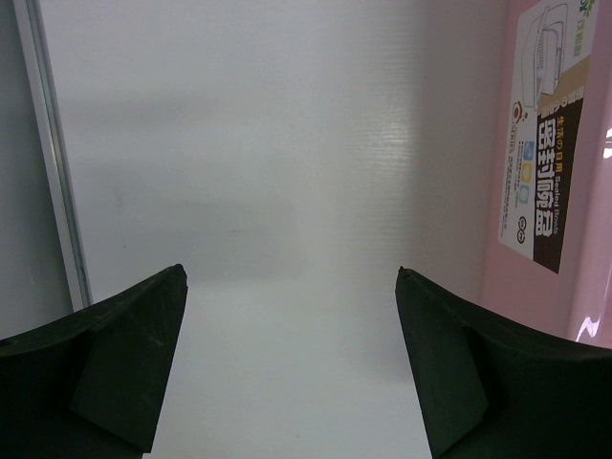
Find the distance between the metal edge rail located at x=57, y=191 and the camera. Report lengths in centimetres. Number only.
30.5

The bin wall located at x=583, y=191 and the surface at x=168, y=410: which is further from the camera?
surface at x=168, y=410

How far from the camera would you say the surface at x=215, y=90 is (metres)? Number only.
0.280

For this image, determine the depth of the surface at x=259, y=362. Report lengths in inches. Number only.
13.1

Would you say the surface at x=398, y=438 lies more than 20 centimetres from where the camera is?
yes

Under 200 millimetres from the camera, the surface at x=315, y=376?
no

